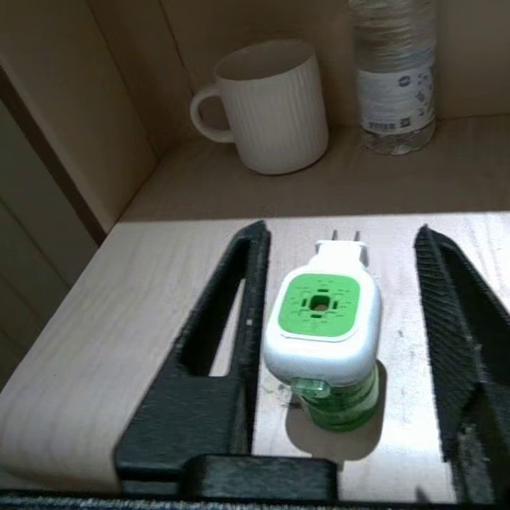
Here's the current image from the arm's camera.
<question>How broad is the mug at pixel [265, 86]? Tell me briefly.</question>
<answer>126 mm wide.</answer>
